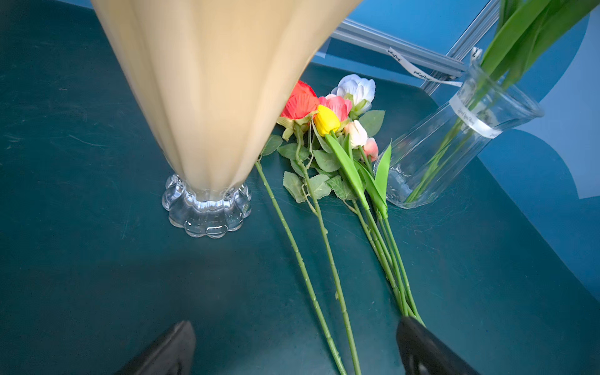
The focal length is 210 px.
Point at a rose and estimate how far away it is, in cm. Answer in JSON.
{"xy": [355, 87], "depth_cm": 37.8}
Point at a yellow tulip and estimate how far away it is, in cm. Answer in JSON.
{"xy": [326, 119], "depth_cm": 30.4}
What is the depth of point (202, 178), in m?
0.15
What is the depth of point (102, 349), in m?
0.15
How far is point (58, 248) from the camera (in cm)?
16.6
